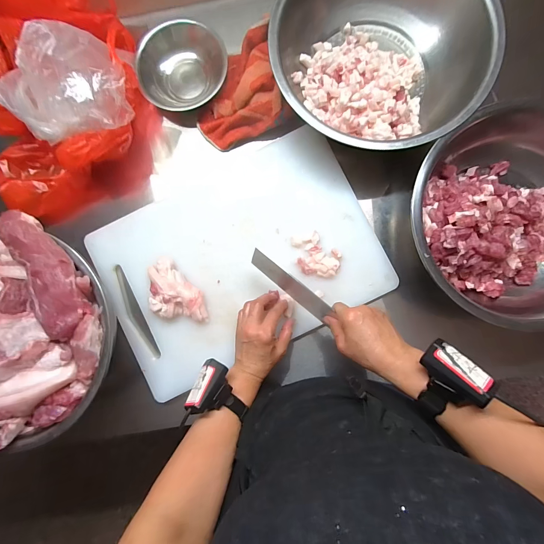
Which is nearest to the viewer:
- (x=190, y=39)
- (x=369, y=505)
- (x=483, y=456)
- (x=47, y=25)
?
(x=369, y=505)

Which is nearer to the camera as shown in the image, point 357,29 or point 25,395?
point 25,395

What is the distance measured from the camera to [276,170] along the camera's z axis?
529 millimetres

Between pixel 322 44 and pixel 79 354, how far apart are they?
26.31 inches

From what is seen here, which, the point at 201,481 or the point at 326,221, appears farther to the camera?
the point at 326,221

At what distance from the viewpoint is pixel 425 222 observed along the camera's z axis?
0.459 metres

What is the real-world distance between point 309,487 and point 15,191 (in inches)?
25.02

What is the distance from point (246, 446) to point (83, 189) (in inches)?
19.82

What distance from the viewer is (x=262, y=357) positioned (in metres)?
0.437

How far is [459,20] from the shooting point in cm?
46.5

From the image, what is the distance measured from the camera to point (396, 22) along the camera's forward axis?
0.526m

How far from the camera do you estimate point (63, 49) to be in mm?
415

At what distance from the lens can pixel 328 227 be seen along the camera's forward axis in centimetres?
51.9

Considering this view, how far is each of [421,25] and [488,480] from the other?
66.3 cm

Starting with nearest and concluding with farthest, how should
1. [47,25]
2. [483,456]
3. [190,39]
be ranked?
[483,456], [47,25], [190,39]

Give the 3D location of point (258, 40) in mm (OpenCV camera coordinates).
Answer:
(-25, -407, 508)

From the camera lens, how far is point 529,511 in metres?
0.168

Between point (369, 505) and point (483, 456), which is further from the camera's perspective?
point (483, 456)

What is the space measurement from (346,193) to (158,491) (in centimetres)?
49.7

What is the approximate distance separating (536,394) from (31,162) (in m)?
1.890

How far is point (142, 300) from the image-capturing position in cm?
52.4

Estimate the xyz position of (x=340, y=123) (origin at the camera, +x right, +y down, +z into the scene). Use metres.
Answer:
(0.113, -0.245, 0.477)

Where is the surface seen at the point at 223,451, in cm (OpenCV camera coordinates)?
(-6.0, 22.5, 36.1)
